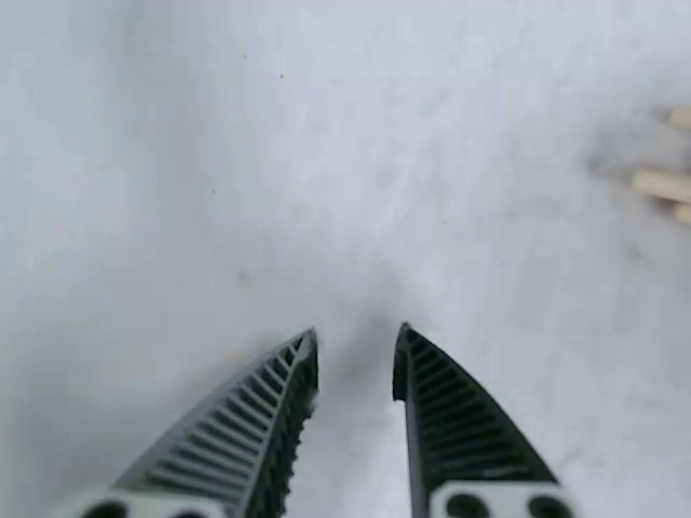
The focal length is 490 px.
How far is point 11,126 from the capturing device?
0.185 metres

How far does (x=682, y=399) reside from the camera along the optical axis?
0.449 feet

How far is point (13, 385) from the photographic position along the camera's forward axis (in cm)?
18.2

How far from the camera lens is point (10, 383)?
0.183 m

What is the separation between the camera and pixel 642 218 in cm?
13.9

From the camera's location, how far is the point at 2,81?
0.605 ft
